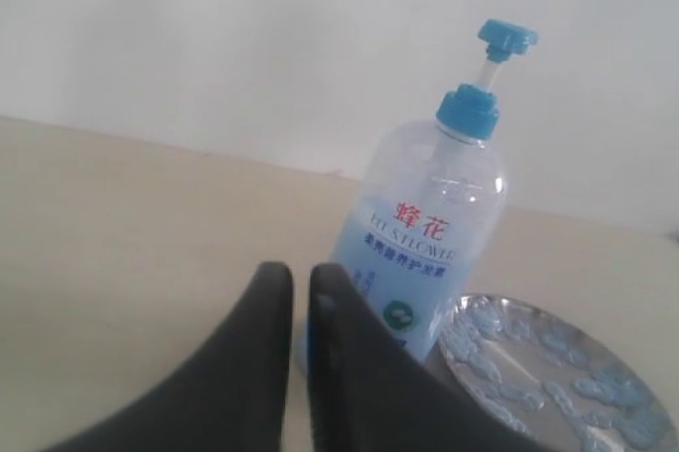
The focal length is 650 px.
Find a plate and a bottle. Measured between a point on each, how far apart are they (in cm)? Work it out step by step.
Plate: pixel (540, 374), depth ≈ 50.0 cm
Bottle: pixel (430, 200), depth ≈ 36.7 cm
Difference across the image ≈ 17.6 cm
Depth difference = 50.0 - 36.7 = 13.3 cm
Total distance = √(difference across the image² + depth difference²) = √(17.6² + 13.3²) = 22.1 cm
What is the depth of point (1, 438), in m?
0.321
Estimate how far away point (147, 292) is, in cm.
45.7
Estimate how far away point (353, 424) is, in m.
0.065
